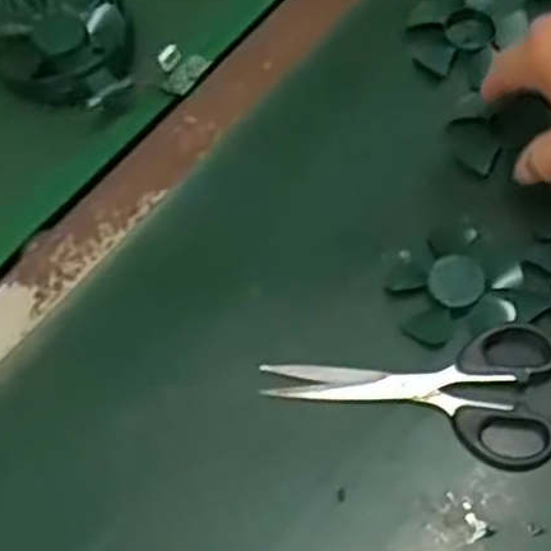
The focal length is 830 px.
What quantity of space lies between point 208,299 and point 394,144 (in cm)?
14.2

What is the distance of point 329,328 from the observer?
45.5 centimetres

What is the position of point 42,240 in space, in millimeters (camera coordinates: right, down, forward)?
(-130, -17, 505)

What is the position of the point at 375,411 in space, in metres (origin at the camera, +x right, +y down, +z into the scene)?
(0.052, 0.071, 0.425)

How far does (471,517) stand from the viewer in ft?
1.289

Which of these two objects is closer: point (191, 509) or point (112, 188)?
point (191, 509)

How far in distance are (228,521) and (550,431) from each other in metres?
0.170

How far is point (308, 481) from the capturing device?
0.414 m

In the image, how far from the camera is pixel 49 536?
41.8cm

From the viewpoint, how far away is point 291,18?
1.844ft

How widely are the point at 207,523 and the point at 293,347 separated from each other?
0.342 feet

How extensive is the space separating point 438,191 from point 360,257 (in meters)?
0.062

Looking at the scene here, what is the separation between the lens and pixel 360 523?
40.1 centimetres

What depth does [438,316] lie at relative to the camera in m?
0.448

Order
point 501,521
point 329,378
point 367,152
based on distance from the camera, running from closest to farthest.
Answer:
point 501,521 < point 329,378 < point 367,152

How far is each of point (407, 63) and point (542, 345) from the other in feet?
0.669

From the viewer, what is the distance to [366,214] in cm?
47.8

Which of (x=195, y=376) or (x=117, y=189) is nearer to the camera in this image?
(x=195, y=376)

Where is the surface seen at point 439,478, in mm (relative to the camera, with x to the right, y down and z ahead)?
(83, 103, 405)

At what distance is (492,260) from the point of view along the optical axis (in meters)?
0.461

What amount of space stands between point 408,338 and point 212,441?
4.66 inches

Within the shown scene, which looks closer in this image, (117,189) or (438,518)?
(438,518)

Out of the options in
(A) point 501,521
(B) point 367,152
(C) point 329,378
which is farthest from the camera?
(B) point 367,152
